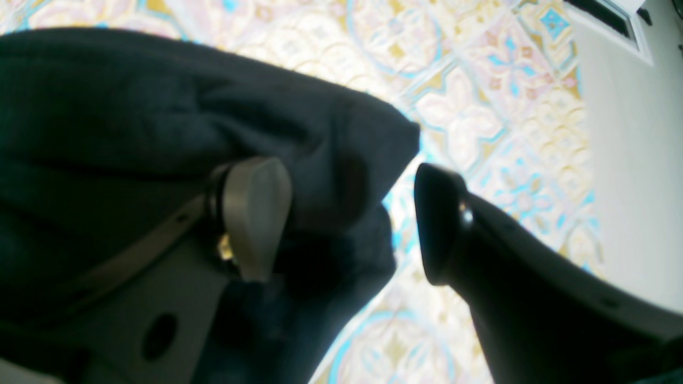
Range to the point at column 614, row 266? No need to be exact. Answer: Around 10 in.
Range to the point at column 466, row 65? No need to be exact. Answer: Around 10 in.
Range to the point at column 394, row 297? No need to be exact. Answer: Around 7 in.
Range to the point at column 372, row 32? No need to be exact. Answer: Around 9 in.
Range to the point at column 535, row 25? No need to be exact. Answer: Around 11 in.
